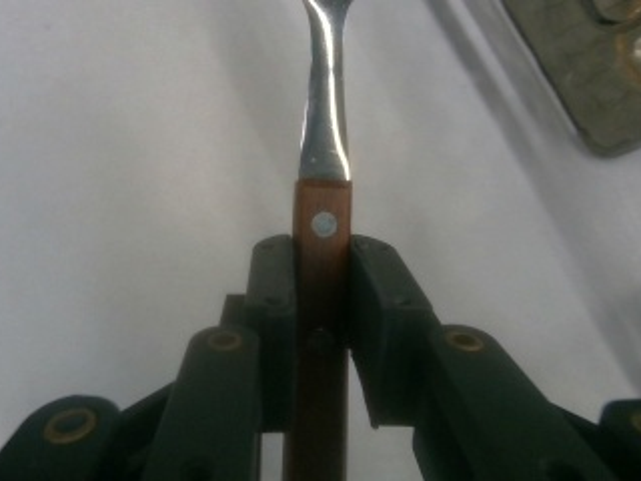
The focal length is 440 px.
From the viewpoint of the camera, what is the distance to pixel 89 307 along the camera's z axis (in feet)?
0.477

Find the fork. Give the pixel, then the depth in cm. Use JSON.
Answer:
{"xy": [323, 225], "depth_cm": 8.6}

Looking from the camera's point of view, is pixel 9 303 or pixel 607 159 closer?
pixel 9 303

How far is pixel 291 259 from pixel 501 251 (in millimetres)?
103

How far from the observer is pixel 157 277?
0.149m

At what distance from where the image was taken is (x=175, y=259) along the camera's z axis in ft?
0.492

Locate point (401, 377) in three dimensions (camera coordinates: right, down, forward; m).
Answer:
(0.013, 0.022, 0.072)

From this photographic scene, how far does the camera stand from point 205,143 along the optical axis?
15.5cm

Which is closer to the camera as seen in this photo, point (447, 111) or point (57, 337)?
point (57, 337)

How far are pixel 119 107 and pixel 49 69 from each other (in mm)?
31

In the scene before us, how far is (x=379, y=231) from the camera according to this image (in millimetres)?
158

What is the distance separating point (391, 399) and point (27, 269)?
0.450ft

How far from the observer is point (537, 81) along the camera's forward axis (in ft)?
0.555

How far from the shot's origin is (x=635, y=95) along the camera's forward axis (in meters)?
0.138

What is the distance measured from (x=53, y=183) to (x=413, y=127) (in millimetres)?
133

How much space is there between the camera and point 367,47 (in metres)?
0.165

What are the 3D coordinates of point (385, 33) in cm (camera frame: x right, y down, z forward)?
(2.4, -7.8, 16.6)
